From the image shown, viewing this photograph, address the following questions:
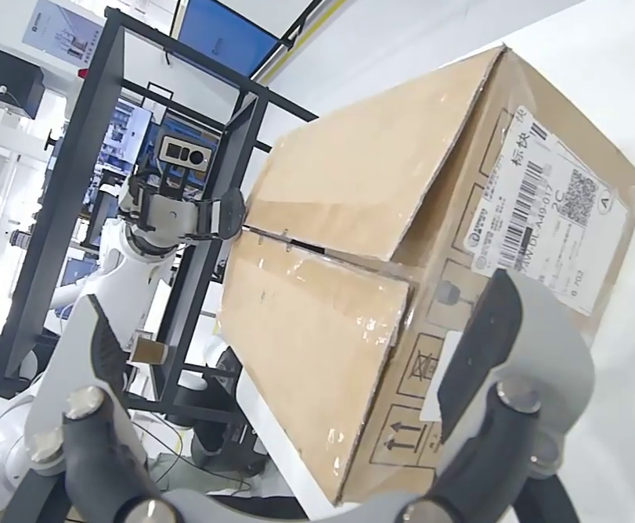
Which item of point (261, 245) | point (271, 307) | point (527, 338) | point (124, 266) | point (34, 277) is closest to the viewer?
point (527, 338)

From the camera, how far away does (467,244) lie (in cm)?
19.3

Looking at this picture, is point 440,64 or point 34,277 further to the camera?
point 440,64

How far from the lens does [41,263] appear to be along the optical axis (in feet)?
2.42

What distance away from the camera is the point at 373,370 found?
19.2cm

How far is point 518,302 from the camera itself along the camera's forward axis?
0.282 feet

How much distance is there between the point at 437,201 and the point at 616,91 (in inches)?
8.82

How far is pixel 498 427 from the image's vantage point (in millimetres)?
70

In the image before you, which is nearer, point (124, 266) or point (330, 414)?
point (330, 414)

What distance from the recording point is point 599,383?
252mm

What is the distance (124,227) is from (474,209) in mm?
437

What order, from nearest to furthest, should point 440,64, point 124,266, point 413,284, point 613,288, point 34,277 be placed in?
point 413,284, point 613,288, point 124,266, point 34,277, point 440,64

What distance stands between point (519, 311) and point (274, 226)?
28.1 centimetres

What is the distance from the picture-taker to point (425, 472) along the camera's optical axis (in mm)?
215

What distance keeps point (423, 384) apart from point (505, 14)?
1582 millimetres

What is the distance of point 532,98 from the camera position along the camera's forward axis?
0.19 metres

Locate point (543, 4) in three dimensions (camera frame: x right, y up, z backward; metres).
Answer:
(0.721, 0.818, -1.192)

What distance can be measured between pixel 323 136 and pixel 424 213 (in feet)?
0.53

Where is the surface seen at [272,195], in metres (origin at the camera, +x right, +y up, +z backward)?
(-0.051, 0.060, -0.384)

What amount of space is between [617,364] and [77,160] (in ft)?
3.01

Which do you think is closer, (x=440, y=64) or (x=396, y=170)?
(x=396, y=170)

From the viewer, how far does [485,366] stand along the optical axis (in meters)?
0.09

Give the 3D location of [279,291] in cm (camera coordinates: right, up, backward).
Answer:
(-3.7, -3.2, -32.3)
